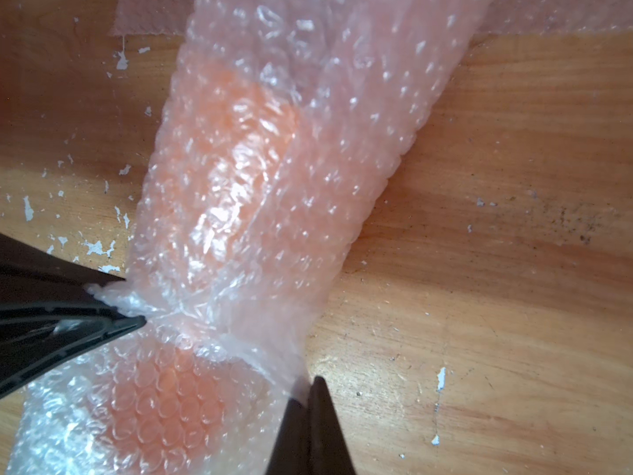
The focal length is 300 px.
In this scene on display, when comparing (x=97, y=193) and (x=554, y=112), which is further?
(x=97, y=193)

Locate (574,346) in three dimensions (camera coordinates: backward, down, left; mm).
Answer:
(-157, 52, -134)

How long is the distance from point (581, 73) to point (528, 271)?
3.93 inches

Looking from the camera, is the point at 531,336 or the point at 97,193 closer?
the point at 531,336

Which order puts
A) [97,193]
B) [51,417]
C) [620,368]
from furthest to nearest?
[97,193]
[620,368]
[51,417]

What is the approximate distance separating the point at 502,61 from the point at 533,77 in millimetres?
18

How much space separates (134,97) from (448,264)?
0.782 ft

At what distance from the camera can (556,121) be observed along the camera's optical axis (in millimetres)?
156

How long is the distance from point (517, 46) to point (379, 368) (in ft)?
0.605

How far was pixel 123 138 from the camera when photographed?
213 millimetres

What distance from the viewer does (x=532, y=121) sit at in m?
0.158

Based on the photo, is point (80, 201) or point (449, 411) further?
point (80, 201)

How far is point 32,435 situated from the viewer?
0.401 ft

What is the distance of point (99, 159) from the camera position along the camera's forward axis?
0.219 m

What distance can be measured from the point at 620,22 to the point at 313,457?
0.228 m

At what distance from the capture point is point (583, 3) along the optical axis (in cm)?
15.1

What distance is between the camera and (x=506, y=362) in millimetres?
164

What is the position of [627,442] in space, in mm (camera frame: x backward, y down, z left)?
(-153, 96, -156)

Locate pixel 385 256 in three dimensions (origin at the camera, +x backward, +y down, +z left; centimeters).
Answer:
(-17.6, 1.0, -4.1)

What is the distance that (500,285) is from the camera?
163 millimetres

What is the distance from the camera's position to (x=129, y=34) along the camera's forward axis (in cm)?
21.0

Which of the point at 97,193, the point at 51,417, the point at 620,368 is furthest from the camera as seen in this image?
the point at 97,193

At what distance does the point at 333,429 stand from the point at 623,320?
169mm
